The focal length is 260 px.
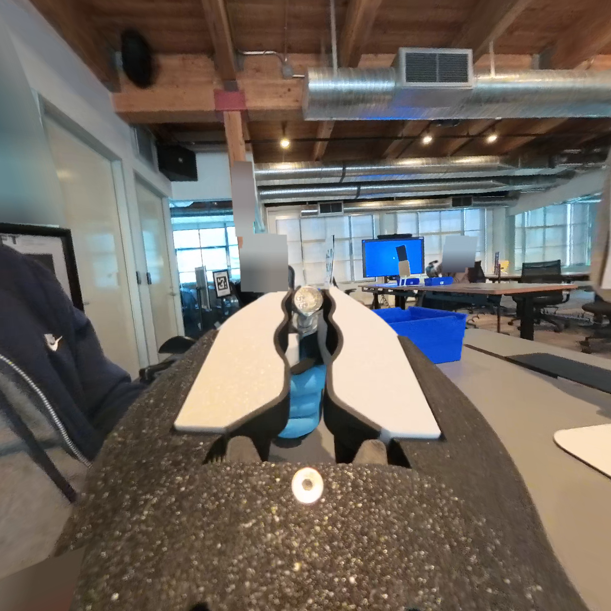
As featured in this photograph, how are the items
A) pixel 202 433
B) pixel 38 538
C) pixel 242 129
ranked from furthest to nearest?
pixel 242 129 → pixel 38 538 → pixel 202 433

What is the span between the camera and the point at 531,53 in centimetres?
299.9

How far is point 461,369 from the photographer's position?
0.515m

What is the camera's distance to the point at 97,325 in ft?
7.825

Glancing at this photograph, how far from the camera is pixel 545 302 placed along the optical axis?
137.74 inches

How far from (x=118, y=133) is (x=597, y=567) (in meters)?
3.914

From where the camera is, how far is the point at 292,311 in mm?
131

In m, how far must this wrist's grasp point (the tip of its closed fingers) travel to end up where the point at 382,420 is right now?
0.089

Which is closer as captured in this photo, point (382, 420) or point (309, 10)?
point (382, 420)

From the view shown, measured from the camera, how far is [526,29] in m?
2.662

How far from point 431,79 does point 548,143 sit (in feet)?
13.489

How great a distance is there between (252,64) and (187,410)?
12.318 feet

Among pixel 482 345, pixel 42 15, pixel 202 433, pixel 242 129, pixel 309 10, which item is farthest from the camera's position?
pixel 242 129

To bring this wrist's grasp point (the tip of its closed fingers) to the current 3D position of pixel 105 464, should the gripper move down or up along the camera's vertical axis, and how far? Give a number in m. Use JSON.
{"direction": "down", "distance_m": 0.042}

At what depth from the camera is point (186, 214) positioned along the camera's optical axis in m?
4.761

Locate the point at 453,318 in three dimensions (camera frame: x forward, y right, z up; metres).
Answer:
(0.534, 0.308, -0.026)

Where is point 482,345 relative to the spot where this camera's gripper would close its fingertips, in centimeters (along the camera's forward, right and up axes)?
(52.5, 46.1, -11.2)

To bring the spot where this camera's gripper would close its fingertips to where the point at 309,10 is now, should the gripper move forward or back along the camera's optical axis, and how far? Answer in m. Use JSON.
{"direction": "forward", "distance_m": 2.157}

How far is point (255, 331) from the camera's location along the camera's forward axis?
3.74 inches

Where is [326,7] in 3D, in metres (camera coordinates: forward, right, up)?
(2.290, 0.183, 2.659)

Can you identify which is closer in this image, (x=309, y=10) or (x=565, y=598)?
(x=565, y=598)

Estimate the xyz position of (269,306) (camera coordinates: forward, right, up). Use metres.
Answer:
(0.109, -0.015, -0.001)

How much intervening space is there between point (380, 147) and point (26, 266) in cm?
513.7

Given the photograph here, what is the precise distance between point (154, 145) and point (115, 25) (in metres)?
1.283

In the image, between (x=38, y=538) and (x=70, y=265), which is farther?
(x=70, y=265)

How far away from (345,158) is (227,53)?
9.316 feet

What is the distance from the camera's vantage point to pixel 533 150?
478.6 centimetres
